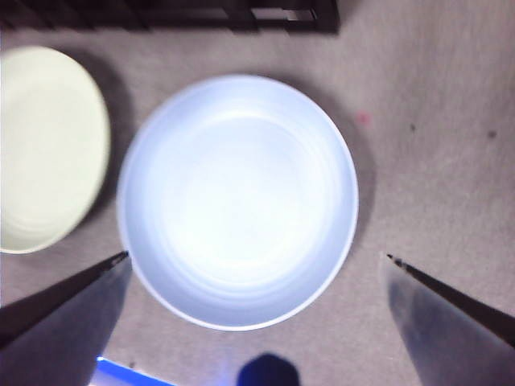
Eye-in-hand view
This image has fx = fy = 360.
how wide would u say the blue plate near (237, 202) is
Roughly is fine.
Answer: 20 centimeters.
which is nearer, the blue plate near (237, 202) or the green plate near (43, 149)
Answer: The blue plate.
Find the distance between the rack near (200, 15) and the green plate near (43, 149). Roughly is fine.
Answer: 21 centimeters.
